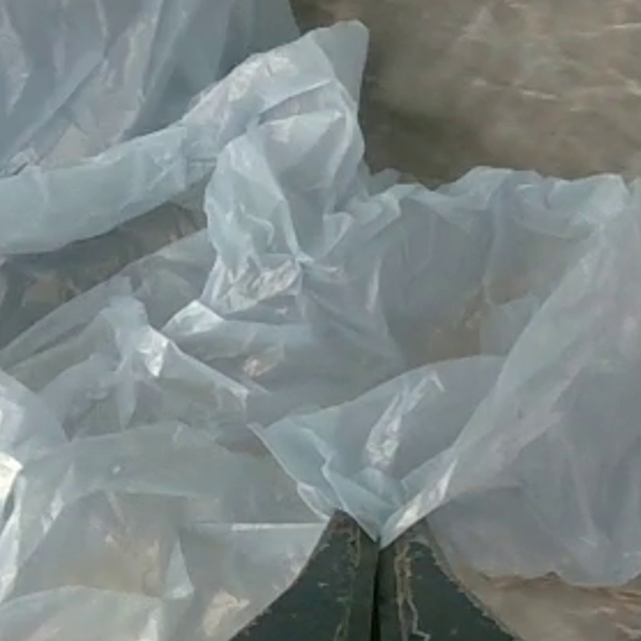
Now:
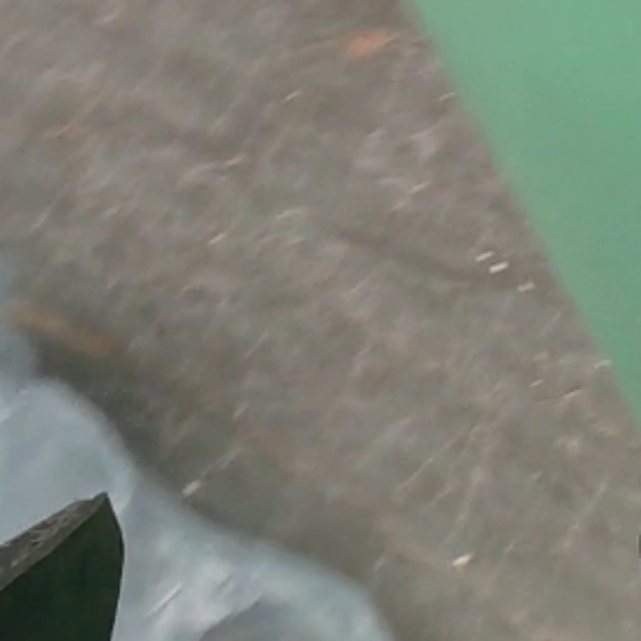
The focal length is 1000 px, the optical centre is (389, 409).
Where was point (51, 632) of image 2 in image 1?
on the gripper
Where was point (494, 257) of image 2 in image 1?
out of view
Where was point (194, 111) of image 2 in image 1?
out of view
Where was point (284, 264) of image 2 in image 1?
out of view
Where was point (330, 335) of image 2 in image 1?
out of view
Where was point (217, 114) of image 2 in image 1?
out of view
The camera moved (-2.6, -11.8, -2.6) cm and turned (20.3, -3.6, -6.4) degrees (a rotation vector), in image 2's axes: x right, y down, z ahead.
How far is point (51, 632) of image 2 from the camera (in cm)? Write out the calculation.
Match in image 1: it moves with the camera, so can't triangulate
Estimated depth ≈ 11.9 cm
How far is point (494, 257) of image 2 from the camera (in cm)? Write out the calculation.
Match in image 1: out of view, so can't triangulate
Estimated depth ≈ 34.7 cm
